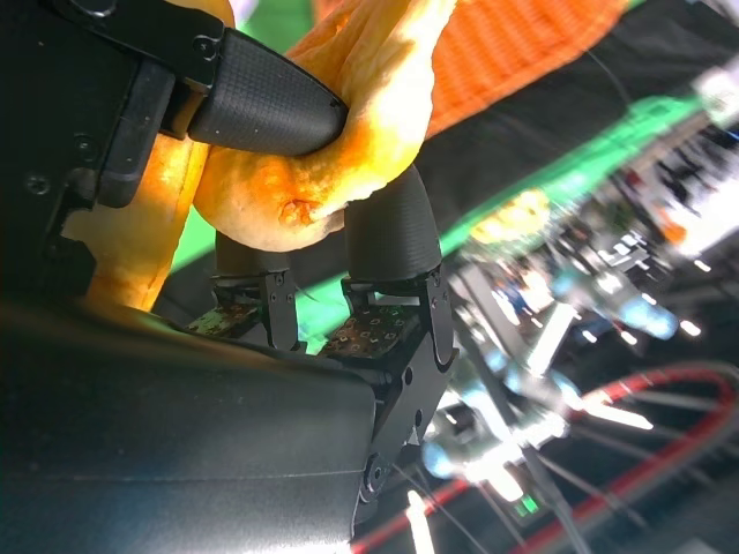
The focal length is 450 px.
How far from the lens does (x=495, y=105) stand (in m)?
0.912

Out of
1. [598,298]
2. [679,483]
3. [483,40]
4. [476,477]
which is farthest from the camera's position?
[679,483]

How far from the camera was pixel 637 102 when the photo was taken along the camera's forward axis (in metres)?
0.936

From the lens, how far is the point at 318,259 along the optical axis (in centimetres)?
84.2

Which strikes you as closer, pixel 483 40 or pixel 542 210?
pixel 483 40

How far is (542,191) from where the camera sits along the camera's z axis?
37.87 inches

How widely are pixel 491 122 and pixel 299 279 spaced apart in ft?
1.637

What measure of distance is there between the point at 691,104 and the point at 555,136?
37.7cm

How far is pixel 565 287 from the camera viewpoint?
55.87 inches

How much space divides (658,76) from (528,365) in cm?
106.6

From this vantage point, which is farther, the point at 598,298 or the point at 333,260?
the point at 598,298

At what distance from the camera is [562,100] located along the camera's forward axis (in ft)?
3.032

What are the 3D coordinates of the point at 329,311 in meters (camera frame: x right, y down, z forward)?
(-0.095, 0.072, 0.929)

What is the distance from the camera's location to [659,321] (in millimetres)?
1125

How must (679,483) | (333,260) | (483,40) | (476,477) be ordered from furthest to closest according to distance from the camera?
(679,483) > (476,477) > (333,260) > (483,40)

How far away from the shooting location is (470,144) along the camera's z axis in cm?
90.5

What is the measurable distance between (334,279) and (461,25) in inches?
20.70

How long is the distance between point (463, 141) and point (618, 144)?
0.376 m

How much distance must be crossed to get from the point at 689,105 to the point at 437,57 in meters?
0.935

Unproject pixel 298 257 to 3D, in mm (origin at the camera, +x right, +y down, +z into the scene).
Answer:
(-144, -34, 839)

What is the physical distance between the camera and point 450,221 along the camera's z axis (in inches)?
35.30

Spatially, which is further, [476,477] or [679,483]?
[679,483]

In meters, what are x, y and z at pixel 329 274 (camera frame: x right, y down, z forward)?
(-0.086, -0.004, 0.845)
